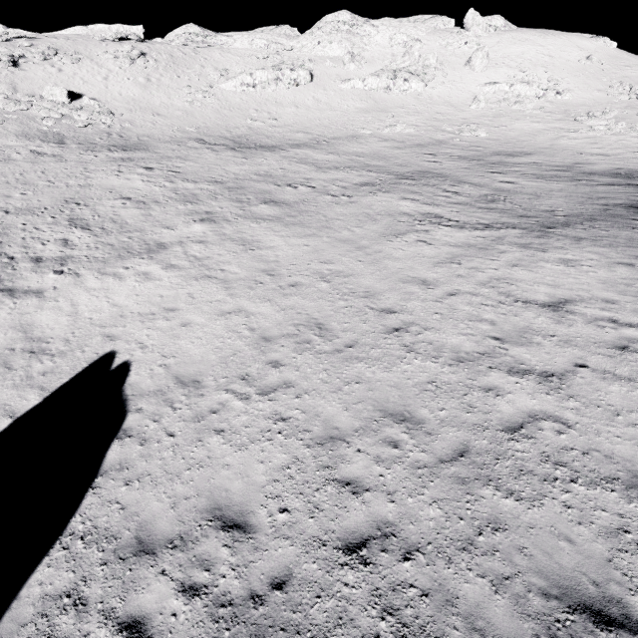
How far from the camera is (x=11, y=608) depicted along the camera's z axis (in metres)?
5.37

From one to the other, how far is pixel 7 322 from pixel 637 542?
1765 cm

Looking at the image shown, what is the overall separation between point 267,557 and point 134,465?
3.80m

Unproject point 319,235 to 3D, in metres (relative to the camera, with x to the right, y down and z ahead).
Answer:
(0.02, -4.07, 15.59)

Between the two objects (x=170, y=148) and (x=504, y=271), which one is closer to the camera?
(x=504, y=271)

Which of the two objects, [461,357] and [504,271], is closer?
[461,357]

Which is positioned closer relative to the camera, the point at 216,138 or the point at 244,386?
the point at 244,386

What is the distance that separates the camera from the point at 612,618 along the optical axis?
4.45 metres

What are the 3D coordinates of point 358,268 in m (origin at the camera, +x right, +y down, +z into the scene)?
(1.62, -2.07, 13.09)

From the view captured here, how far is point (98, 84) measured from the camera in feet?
119

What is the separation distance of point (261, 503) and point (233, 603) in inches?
60.3

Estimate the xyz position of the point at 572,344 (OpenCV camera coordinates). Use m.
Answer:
(6.88, 0.69, 8.65)

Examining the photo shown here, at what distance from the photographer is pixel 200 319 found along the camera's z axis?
37.2 ft

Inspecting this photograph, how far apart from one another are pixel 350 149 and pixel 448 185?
13981 millimetres

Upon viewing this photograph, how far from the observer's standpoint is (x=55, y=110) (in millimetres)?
30906

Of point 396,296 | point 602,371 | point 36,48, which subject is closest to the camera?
point 602,371

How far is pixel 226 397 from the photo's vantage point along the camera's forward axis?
859 cm

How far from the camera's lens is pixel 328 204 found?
1834cm

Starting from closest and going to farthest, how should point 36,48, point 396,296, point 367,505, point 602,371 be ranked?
1. point 367,505
2. point 602,371
3. point 396,296
4. point 36,48

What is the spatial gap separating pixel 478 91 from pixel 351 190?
36270mm

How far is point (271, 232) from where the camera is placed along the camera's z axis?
16031mm

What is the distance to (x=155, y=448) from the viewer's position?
25.0ft

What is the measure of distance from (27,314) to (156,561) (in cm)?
1073
